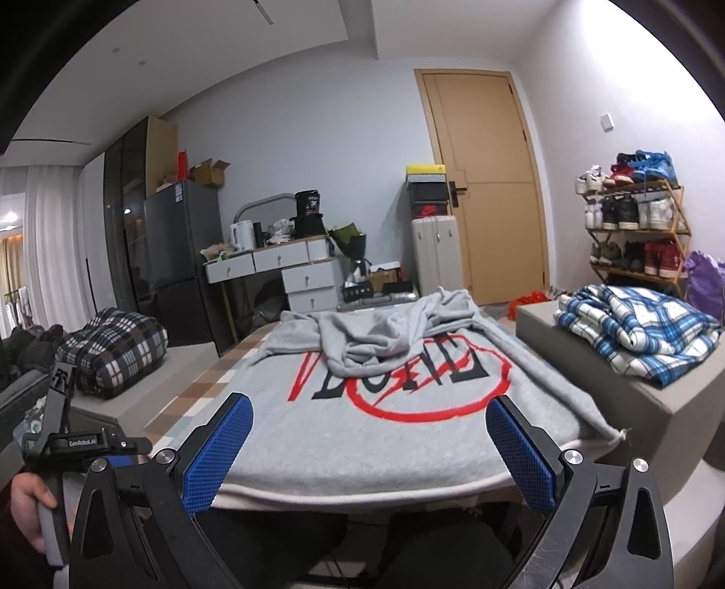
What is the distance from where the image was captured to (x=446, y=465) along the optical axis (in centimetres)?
21.7

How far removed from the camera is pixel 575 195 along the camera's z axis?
1301mm

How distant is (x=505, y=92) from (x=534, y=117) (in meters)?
0.312

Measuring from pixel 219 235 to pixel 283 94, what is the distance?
1.246 m

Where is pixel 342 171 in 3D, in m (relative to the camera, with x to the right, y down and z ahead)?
(-0.198, -0.998, 1.769)

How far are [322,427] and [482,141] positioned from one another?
6.901 ft

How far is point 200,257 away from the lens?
1.617 meters

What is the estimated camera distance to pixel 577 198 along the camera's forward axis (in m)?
1.292

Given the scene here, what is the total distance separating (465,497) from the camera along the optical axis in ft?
0.650

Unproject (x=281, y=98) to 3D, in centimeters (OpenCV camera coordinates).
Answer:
(-69.6, -167.5, 160.8)

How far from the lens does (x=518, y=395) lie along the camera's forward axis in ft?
0.939

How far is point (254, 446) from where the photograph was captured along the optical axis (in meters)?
0.266

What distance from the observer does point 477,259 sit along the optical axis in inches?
73.74

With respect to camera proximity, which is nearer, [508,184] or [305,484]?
[305,484]

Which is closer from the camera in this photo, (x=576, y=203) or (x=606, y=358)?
(x=606, y=358)

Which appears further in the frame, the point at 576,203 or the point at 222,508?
the point at 576,203

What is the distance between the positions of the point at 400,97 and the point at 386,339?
200.2cm

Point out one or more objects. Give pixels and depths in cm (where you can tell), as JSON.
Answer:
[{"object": "grey sweatshirt", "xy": [363, 435], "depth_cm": 27.5}, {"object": "grey bench", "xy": [635, 408]}, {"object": "shoe rack", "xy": [635, 227]}, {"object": "folded blue plaid garment", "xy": [635, 326]}]
